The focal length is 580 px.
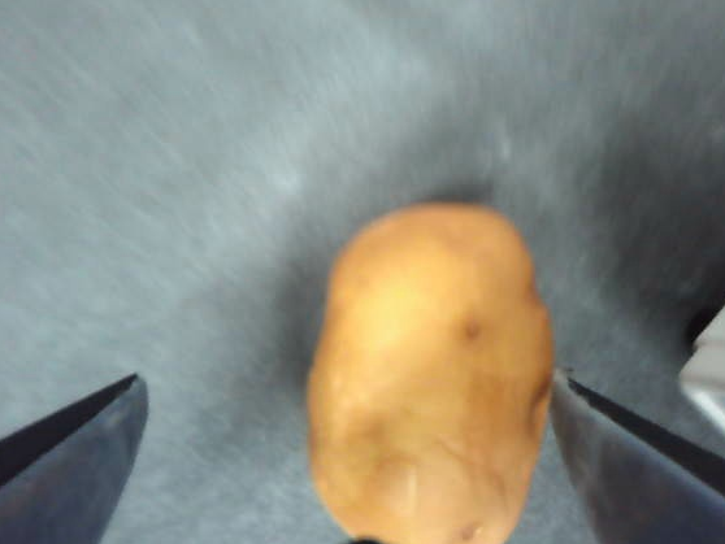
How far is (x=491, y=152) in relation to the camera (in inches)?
7.28

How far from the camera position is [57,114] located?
0.556 ft

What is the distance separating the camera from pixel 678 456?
9.6 centimetres

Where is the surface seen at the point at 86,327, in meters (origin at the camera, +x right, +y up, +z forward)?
(-0.079, -0.016, 0.168)

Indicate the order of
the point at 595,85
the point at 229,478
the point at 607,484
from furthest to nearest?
the point at 595,85 → the point at 229,478 → the point at 607,484

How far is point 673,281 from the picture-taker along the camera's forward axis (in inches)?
7.48

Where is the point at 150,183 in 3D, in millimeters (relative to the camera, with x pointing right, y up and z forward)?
(-62, 26, 172)

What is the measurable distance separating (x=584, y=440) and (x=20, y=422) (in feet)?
0.486

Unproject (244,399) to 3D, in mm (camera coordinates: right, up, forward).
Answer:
(-35, -38, 172)

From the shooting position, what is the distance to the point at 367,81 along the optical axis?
0.181m

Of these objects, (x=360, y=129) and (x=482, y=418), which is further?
(x=360, y=129)

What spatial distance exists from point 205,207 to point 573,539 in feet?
0.499

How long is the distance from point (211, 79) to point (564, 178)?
114mm

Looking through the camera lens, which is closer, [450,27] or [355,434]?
[355,434]

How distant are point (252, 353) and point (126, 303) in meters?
0.039

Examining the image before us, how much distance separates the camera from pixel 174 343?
0.559 ft

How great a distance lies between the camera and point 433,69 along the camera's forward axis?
184 mm

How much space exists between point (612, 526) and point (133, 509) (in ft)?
0.418

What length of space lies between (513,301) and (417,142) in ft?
0.235

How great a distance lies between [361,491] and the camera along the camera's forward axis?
0.127 m

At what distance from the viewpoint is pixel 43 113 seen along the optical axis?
0.169m

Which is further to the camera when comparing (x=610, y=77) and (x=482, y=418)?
(x=610, y=77)

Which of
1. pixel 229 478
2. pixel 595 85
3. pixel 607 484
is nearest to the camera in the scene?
pixel 607 484
